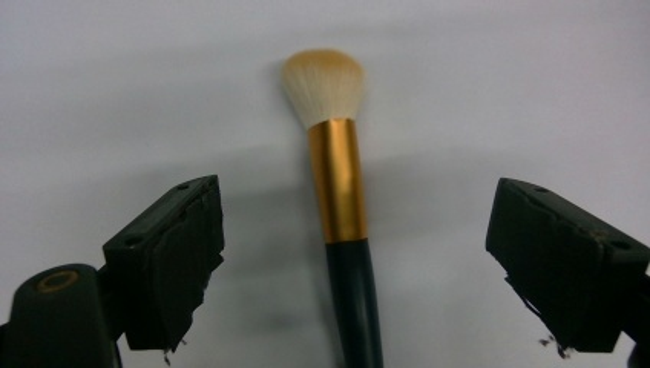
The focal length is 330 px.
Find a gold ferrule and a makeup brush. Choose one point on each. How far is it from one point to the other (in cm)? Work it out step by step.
Gold ferrule: pixel (333, 134), depth ≈ 12.7 cm
Makeup brush: pixel (321, 72), depth ≈ 12.5 cm
Difference in the image plane ≈ 2.3 cm
Depth difference = 12.7 - 12.5 = 0.2 cm
Total distance = √(difference in the image plane² + depth difference²) = √(2.3² + 0.2²) = 2.3 cm
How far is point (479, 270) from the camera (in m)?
0.14
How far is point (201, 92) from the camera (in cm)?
14.7
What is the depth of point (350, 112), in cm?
12.9
